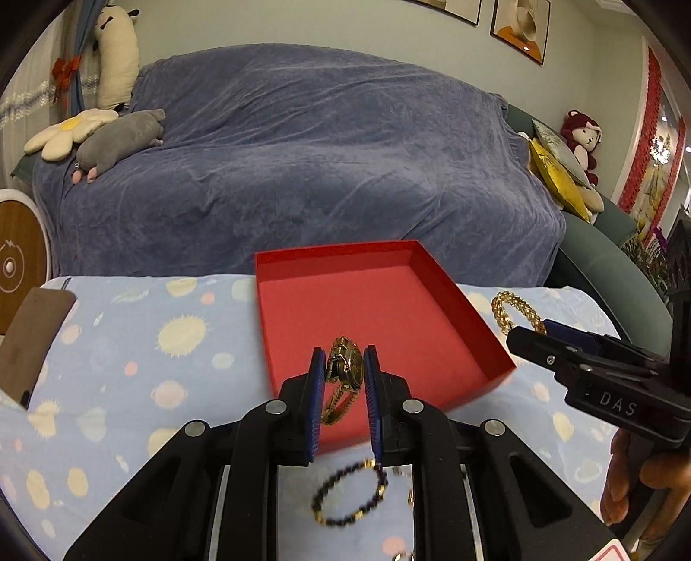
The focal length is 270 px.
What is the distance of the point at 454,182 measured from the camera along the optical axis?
0.83 meters

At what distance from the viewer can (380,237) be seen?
2.565ft

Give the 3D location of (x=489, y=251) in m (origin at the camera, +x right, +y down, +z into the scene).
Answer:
(0.512, -0.141, 0.859)

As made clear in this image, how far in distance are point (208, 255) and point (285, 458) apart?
2.624ft

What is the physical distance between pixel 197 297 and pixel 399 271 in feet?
0.97

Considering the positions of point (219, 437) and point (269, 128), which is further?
point (269, 128)

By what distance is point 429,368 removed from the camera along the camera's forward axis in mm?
288

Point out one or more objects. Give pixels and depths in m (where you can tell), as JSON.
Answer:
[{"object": "dark bead bracelet", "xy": [350, 496]}, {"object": "gold watch", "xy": [345, 367]}, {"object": "blue-covered sofa", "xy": [302, 151], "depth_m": 0.804}, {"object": "red box", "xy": [302, 268], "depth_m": 0.360}, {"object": "bangle", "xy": [499, 310]}]

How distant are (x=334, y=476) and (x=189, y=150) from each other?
1.04 meters

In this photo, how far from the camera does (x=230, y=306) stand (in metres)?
0.31

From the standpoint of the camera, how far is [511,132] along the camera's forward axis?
1112mm

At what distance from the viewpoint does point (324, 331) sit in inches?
12.16

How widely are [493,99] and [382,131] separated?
0.87 metres

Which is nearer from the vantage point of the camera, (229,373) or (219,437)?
(219,437)

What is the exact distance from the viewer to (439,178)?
0.84 m

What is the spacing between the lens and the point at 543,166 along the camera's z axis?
3.274 ft

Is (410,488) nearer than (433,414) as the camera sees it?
No

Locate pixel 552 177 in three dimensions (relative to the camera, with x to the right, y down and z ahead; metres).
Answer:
(1.019, -0.562, 0.950)
